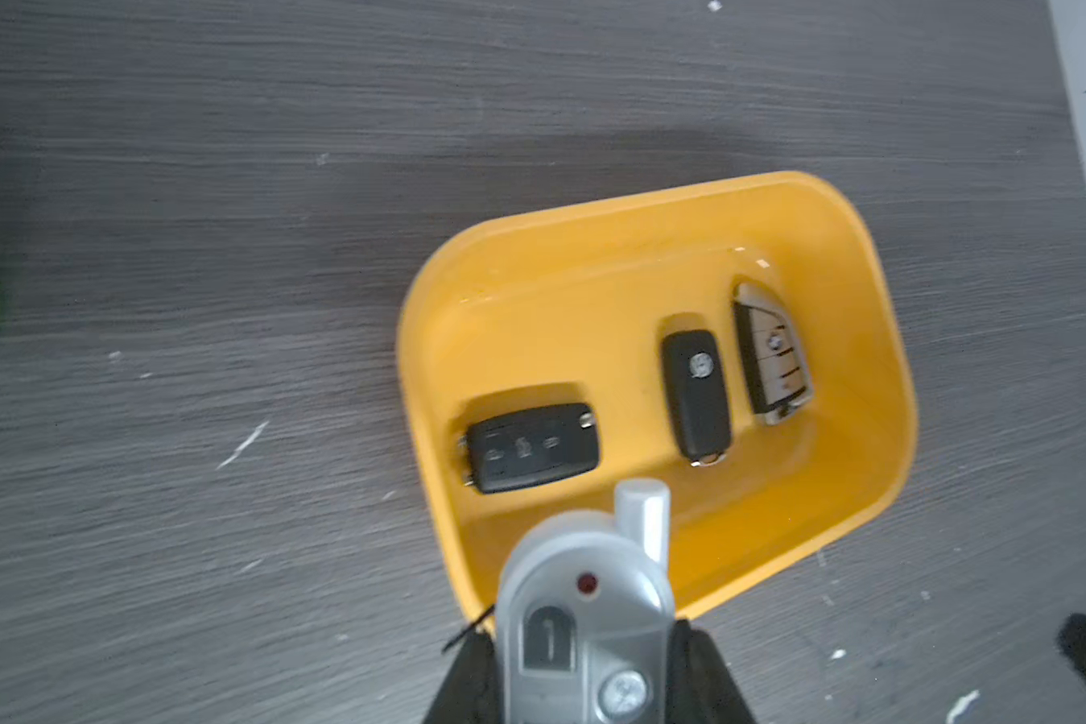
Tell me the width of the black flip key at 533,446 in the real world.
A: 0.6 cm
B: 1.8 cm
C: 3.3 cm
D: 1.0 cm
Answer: C
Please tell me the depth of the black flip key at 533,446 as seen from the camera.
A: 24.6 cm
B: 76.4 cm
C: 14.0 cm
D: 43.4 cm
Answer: A
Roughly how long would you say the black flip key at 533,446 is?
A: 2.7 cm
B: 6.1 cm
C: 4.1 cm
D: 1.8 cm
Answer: B
